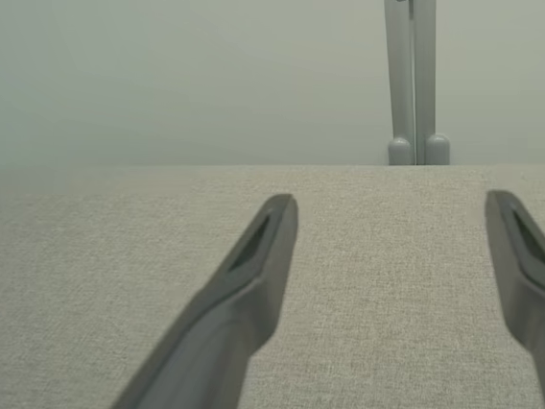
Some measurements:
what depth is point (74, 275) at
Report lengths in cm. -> 39.0 cm
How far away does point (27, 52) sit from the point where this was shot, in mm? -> 823 mm
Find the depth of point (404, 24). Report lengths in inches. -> 24.5 in
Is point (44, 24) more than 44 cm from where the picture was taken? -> yes
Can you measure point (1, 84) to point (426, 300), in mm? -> 837 mm
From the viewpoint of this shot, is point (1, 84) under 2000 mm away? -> yes
